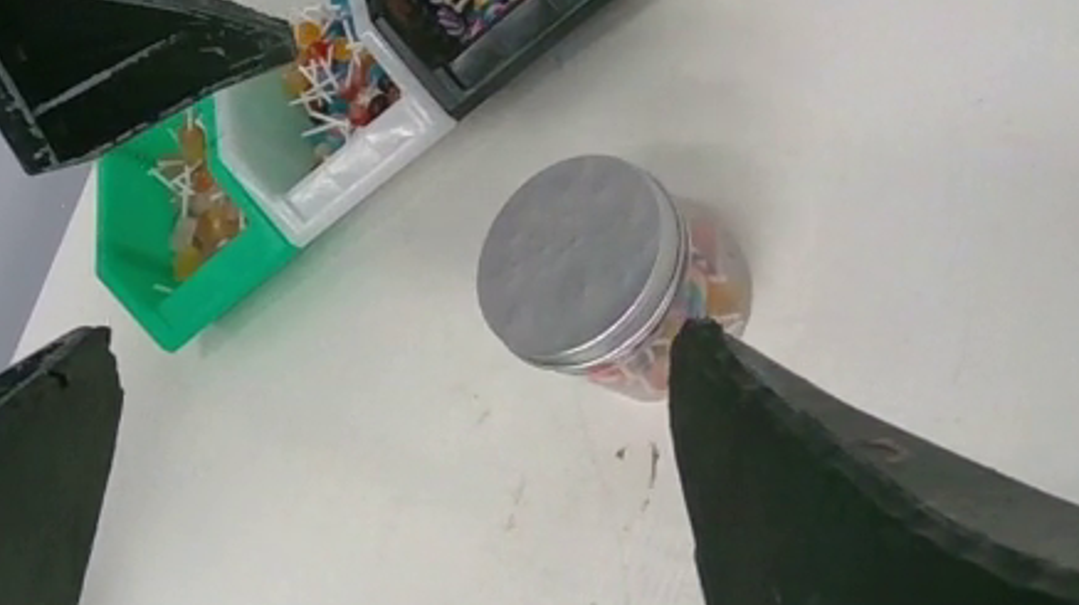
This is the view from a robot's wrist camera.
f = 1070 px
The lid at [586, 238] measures 8.1cm across.
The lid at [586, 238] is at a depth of 39.7cm.
